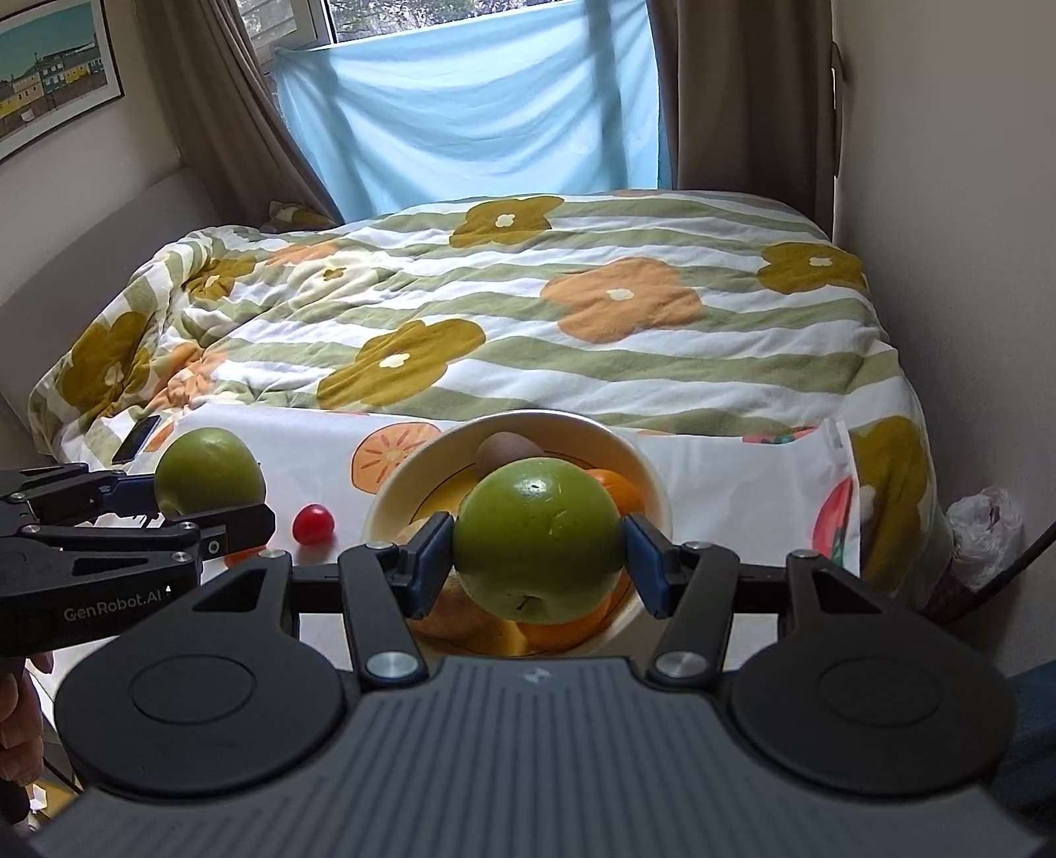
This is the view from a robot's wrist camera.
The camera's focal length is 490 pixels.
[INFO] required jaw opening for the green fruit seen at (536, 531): 1.8 inches
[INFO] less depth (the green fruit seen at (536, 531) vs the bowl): The green fruit
